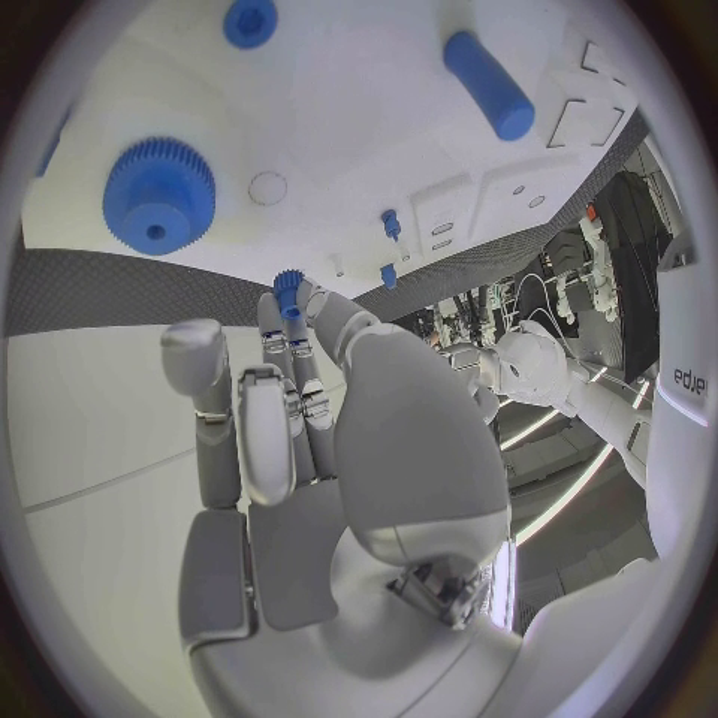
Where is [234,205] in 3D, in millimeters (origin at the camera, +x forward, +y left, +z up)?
(100, 73, 76)

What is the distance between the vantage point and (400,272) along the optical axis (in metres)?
0.305

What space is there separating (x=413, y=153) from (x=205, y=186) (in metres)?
0.120

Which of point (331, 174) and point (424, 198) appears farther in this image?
point (424, 198)

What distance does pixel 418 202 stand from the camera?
147 millimetres

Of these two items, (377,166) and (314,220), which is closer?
(377,166)

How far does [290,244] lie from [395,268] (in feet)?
0.563

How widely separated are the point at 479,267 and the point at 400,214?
322 mm

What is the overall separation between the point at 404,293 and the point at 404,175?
12.97 inches

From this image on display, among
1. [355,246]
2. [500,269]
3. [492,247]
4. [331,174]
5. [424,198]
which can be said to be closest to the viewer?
[331,174]

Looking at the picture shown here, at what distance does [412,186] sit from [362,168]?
0.048 meters

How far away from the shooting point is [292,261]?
7.40 inches

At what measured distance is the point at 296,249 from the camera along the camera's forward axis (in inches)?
6.74

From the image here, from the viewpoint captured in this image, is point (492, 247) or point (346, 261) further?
point (492, 247)

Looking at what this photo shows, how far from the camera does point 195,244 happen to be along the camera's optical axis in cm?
11.3

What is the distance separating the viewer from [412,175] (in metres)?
0.121

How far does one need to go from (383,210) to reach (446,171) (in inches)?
2.28

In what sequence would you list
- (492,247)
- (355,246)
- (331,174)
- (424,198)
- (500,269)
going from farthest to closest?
(500,269), (492,247), (355,246), (424,198), (331,174)

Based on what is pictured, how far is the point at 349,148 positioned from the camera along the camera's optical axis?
0.090 meters

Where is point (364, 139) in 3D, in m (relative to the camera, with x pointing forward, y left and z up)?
(0.086, -0.007, 0.097)

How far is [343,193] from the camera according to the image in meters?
0.125

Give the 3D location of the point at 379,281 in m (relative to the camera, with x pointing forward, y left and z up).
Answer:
(0.316, -0.044, 0.100)

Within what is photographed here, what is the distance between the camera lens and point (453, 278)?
42.1 centimetres
